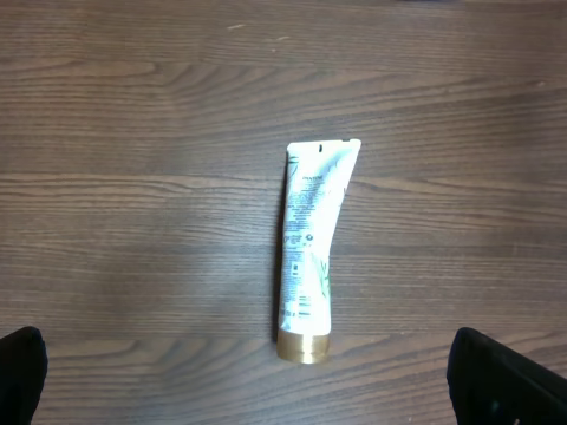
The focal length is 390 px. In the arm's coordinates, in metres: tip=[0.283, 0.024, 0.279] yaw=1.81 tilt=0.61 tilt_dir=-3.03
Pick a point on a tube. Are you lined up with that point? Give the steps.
Tube: at (321, 159)
Where the gripper would land if lowered straight down: (211, 291)
Offset right in the image ≈ 0.103 m
Offset up in the image ≈ 0.129 m
Image right, in the arm's axes = (cos(yaw), sin(yaw)) = (cos(1.81), sin(1.81)) = (-0.237, 0.972)
Image up, in the arm's axes = (-sin(yaw), cos(yaw)) = (-0.972, -0.237)
Move = offset right × image right + offset up × image up = 0.103 × (-0.237, 0.972) + 0.129 × (-0.972, -0.237) = (-0.150, 0.070) m
Goal = tip + move = (0.283, 0.024) + (-0.150, 0.070) = (0.133, 0.094) m
Length of the move = √((-0.150)² + 0.070²) = 0.166 m
Lined up (within 0.02 m)? 0.166 ≥ 0.02, so no
